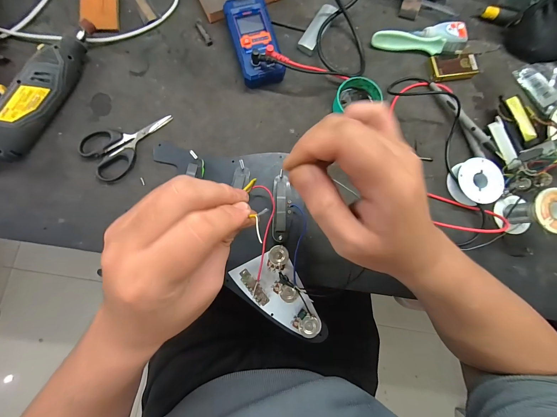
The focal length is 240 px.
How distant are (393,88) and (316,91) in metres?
0.11

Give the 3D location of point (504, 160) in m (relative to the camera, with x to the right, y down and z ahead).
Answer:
(0.309, -0.066, 0.328)

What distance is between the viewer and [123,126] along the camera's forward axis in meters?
0.31

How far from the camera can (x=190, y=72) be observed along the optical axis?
331mm

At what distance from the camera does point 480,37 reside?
381mm

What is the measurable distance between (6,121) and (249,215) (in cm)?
31.8

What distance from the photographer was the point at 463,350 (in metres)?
0.28

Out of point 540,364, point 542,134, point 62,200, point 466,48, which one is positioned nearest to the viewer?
point 540,364

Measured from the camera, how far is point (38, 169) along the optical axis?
0.30 metres

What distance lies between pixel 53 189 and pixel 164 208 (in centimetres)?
27.0

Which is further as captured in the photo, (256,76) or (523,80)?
(523,80)

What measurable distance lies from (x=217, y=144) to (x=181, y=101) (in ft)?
0.26

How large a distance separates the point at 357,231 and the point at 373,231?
0.01 metres

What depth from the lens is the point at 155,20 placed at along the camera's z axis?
1.102ft

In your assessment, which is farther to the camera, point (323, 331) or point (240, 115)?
point (240, 115)

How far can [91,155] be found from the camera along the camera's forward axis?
11.71 inches

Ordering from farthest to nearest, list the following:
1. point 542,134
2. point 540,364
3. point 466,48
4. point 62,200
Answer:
point 466,48 → point 542,134 → point 62,200 → point 540,364

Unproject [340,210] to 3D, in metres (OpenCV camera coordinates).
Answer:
(0.040, 0.001, 0.155)

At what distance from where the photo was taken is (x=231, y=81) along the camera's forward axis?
33.5cm

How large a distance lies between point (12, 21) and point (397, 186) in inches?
20.50

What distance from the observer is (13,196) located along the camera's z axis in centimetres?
28.7

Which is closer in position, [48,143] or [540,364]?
[540,364]

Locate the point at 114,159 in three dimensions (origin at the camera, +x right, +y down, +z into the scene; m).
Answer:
(-0.206, -0.062, 0.301)
